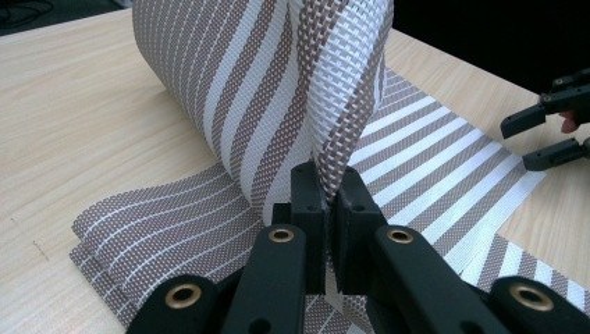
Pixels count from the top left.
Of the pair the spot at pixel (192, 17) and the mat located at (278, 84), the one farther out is the spot at pixel (192, 17).
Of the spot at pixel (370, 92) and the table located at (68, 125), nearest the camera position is the spot at pixel (370, 92).
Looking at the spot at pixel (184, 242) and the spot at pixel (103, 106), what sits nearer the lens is the spot at pixel (184, 242).
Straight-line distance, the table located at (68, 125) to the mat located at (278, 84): 221 millimeters.
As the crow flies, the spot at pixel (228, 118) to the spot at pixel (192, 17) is 72 millimeters.
